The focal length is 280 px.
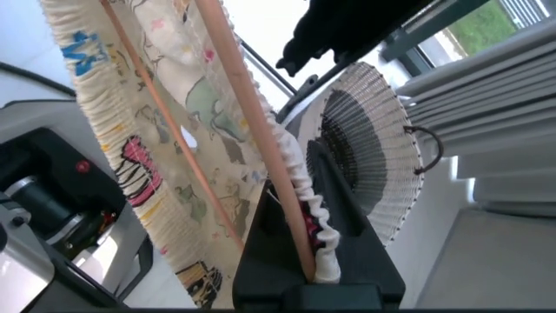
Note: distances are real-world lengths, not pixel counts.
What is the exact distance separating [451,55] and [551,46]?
1.677ft

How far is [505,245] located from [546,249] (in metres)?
0.14

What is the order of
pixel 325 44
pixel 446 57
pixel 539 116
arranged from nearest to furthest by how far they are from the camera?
1. pixel 325 44
2. pixel 539 116
3. pixel 446 57

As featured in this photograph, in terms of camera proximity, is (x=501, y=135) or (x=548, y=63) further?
(x=501, y=135)

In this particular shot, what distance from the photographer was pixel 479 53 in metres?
1.06

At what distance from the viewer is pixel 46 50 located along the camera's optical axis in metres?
0.92

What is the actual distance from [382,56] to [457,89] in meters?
0.44

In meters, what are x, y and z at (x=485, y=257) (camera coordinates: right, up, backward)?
(1.006, -0.486, -1.317)

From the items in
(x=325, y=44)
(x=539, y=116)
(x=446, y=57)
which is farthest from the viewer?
(x=446, y=57)

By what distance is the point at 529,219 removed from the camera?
1.31 meters

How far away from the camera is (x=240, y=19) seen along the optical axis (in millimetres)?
1198

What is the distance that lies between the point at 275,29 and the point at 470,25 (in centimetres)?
86.3

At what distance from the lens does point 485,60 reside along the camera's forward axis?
1.04m

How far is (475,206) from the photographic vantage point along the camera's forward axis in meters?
1.54

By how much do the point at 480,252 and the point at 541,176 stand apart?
0.44 m

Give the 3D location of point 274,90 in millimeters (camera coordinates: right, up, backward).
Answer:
(-3, 288, -1239)

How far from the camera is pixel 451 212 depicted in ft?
5.01

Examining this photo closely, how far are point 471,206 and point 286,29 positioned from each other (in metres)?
1.39

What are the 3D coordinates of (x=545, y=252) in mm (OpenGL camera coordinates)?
(1164, -415, -1184)

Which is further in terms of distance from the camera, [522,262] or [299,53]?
[522,262]

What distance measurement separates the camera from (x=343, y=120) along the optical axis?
1094 mm

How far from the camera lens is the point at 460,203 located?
1556 millimetres

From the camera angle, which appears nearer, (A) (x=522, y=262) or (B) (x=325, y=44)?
(B) (x=325, y=44)
